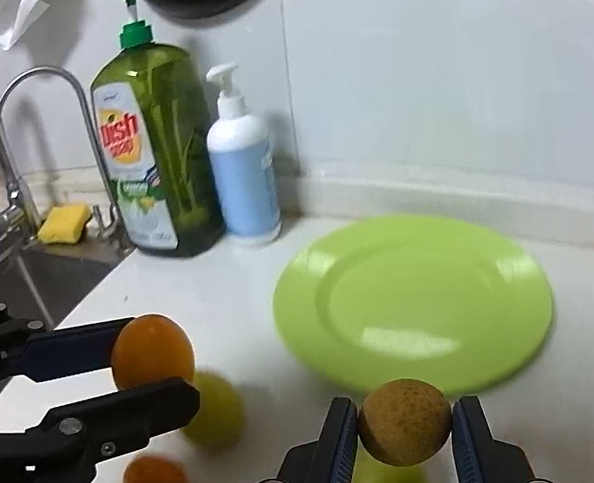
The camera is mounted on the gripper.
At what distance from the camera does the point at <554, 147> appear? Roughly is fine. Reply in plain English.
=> Estimated at 35 centimeters.
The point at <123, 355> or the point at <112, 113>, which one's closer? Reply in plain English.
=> The point at <123, 355>, I think.
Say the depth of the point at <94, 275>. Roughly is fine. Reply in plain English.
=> Approximately 51 centimeters.
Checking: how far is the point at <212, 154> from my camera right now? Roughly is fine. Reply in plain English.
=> I'd estimate 41 centimeters.
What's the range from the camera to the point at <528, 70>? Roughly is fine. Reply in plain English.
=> It's roughly 33 centimeters from the lens.
